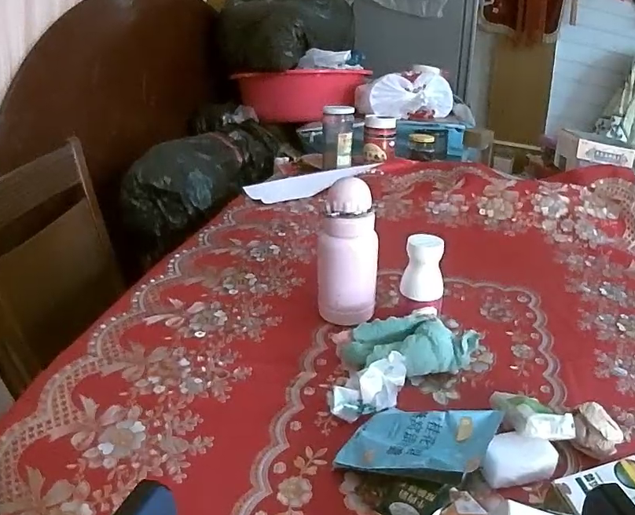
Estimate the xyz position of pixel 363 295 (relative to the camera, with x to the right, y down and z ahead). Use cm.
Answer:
(5.2, 4.3, 55.1)

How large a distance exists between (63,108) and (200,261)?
2.342 feet

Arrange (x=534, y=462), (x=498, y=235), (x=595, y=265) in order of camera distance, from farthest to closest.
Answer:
(x=498, y=235), (x=595, y=265), (x=534, y=462)

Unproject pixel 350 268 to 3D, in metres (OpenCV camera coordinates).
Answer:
(0.036, 0.012, 0.532)

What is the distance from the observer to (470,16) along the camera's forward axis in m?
1.861

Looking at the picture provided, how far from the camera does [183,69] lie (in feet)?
4.863

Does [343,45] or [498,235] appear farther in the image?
[343,45]

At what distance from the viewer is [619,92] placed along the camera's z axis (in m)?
2.338

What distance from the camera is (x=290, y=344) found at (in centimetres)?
53.2

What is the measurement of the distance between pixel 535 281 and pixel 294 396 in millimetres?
423

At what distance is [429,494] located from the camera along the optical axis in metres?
0.311

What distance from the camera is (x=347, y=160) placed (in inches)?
42.32

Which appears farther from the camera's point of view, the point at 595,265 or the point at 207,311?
the point at 595,265

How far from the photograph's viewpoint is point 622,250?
2.563ft

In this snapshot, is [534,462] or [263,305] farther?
[263,305]

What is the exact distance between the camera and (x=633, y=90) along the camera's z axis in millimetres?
2243

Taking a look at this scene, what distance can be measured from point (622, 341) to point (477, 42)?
2.493 m

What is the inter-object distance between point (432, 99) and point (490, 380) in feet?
3.764

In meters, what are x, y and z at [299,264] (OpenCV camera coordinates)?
(-0.027, 0.011, 0.715)

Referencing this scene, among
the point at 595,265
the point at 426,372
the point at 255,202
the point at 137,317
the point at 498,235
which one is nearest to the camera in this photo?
the point at 426,372

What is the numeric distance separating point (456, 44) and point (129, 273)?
1.628m

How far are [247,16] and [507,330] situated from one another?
130.2cm

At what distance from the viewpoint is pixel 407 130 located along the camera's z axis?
1150 millimetres
